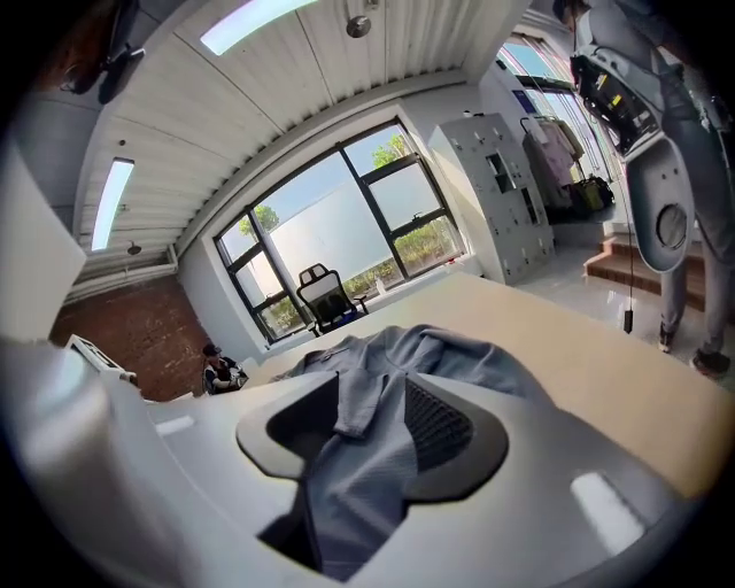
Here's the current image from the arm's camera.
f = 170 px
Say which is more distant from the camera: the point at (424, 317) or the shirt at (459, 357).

point at (424, 317)

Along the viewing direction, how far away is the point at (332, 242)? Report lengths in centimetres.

232.3

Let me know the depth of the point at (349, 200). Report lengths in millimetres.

2160

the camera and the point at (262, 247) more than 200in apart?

no

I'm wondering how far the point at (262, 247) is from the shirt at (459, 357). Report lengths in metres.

2.850

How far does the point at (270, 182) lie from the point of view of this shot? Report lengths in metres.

1.990

